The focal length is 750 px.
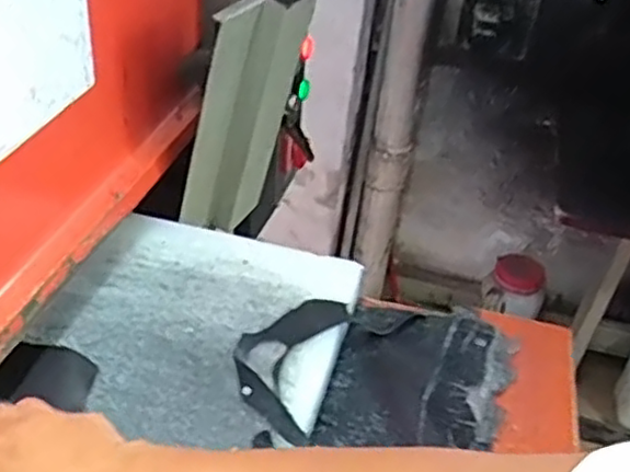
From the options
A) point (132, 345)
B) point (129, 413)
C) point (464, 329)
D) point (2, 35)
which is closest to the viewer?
point (2, 35)

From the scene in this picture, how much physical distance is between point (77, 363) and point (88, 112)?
8.66 inches

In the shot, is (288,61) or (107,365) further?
(288,61)

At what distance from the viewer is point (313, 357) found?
0.640 meters

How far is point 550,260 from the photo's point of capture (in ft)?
7.239

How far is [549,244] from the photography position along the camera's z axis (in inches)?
84.76

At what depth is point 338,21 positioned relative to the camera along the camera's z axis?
1686mm

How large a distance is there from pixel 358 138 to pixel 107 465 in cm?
156.2

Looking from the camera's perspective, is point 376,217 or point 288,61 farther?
point 376,217

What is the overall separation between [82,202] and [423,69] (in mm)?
1314

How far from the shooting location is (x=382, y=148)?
1.916m

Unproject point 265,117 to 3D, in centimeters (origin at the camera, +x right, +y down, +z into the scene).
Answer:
(-5.7, -13.5, 87.7)

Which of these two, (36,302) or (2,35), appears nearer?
(2,35)

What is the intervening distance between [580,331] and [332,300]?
1.637 meters

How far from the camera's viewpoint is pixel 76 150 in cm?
65.4

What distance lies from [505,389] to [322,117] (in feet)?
4.186

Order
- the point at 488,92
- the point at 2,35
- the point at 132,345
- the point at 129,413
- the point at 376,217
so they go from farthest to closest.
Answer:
the point at 376,217 → the point at 488,92 → the point at 132,345 → the point at 129,413 → the point at 2,35

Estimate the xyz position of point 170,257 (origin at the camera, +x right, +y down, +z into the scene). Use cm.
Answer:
(-14.3, 2.2, 73.6)

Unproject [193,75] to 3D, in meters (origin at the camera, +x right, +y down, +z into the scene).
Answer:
(-0.133, -0.174, 0.829)

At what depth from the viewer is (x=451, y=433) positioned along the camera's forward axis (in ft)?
1.997

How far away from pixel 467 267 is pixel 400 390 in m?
1.709

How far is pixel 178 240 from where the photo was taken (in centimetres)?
75.9

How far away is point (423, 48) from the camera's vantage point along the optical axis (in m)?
1.779
